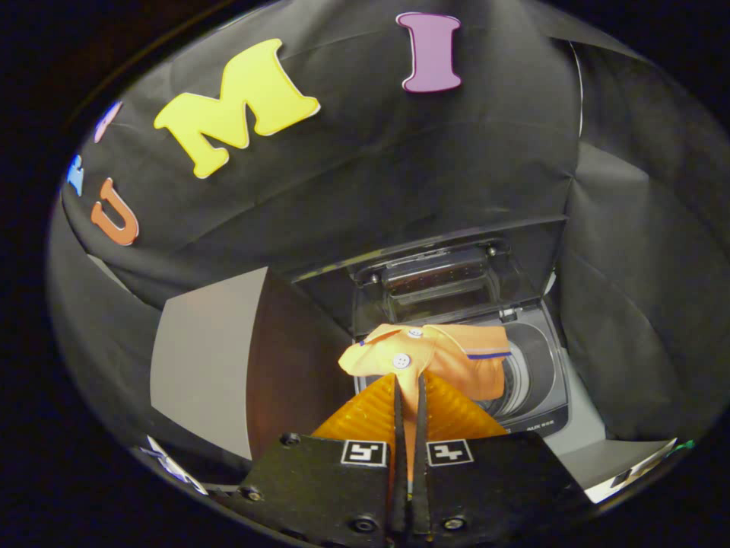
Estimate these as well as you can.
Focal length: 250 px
Is there a washing machine in view? Write 1 for yes and 0 for no.
1
If you stretched a string from point (444, 146) straight to point (383, 296), how long would it be?
Approx. 48.8 cm.
